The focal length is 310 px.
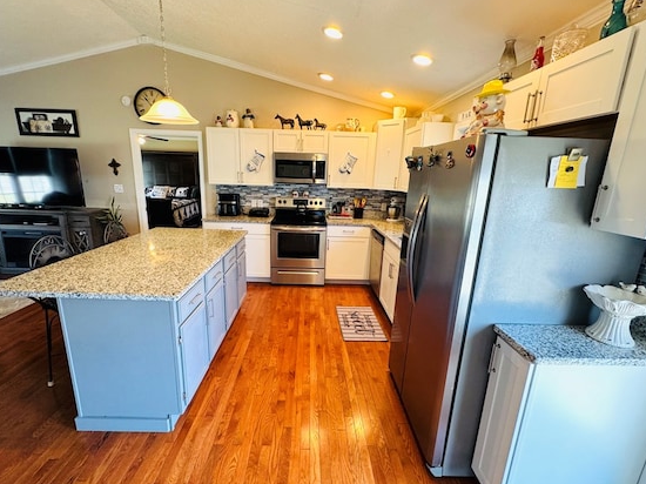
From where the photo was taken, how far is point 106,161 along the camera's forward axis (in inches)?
173

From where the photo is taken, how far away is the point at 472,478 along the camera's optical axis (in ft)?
5.35

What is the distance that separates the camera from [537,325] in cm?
145

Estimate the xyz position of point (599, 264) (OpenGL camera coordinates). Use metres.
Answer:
(1.23, -0.10, -1.41)

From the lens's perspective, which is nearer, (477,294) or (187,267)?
(477,294)

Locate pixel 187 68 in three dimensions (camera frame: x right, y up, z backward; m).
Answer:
(-1.84, 2.33, -4.20)

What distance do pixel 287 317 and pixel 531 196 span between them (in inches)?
100

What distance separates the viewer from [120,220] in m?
4.50

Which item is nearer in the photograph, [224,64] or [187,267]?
[187,267]

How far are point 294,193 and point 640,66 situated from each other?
12.3ft

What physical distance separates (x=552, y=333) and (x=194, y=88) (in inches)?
185

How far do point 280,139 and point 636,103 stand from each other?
3530 millimetres

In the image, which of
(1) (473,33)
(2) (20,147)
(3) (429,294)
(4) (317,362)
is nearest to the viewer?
(3) (429,294)

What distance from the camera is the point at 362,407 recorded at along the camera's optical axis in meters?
2.08

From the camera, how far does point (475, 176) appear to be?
1.32 m

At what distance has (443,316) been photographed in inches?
59.8

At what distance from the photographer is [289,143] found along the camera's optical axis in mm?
4168

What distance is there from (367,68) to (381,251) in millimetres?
1940

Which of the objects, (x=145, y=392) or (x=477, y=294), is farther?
(x=145, y=392)

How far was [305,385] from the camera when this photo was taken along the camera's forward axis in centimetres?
225

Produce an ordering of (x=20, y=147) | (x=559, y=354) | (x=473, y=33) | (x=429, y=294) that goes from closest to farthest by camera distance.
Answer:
1. (x=559, y=354)
2. (x=429, y=294)
3. (x=473, y=33)
4. (x=20, y=147)

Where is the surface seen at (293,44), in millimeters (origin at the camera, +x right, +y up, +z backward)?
(-293, 1907, -3045)

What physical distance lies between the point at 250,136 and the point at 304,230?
1446 millimetres
